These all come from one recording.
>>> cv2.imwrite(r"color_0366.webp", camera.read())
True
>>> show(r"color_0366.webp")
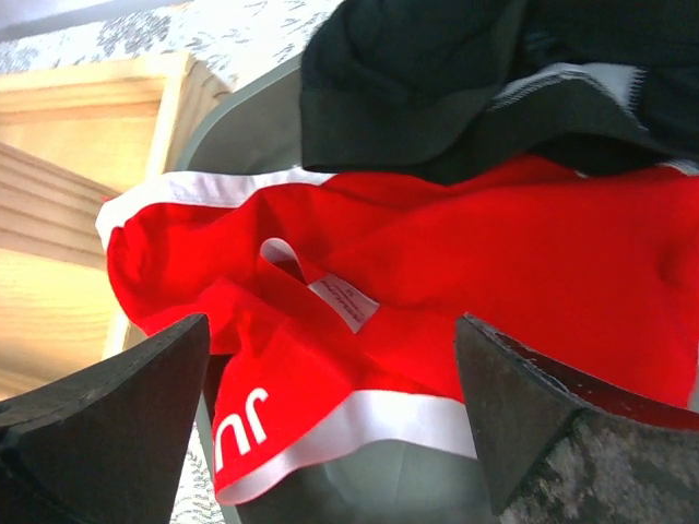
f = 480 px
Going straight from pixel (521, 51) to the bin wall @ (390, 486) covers 22.4 centimeters.
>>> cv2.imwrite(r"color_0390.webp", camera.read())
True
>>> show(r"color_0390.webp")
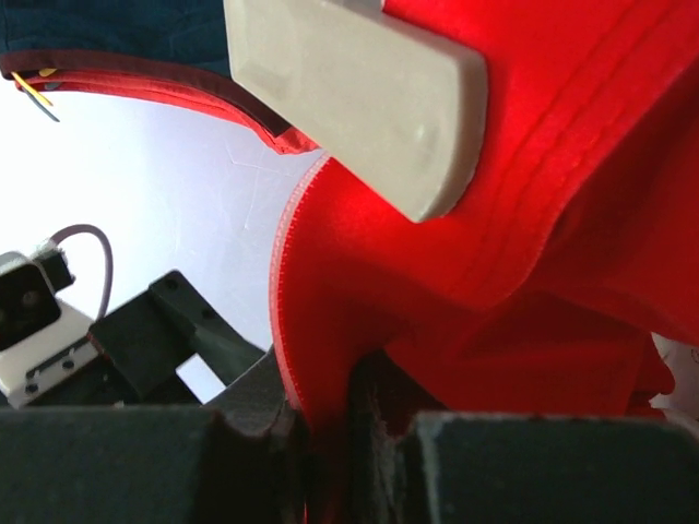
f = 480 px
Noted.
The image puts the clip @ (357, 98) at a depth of 7.6 centimeters.
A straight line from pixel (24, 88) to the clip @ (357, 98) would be 50.2 centimeters long.
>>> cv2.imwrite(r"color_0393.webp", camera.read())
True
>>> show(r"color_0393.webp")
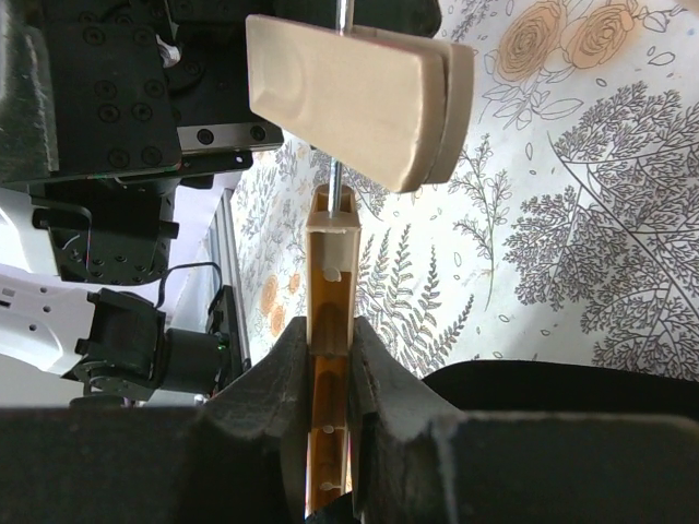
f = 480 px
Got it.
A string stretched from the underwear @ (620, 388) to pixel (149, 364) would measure 38.9 centimeters.
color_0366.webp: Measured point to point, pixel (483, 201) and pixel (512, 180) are 2.8 centimeters apart.
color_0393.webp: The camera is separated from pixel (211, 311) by 56.4 centimeters.
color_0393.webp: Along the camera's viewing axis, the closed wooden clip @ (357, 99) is 7.8 centimeters out.
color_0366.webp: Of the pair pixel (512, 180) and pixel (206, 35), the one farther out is pixel (206, 35).
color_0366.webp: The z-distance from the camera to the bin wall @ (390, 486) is 24.2 centimeters.
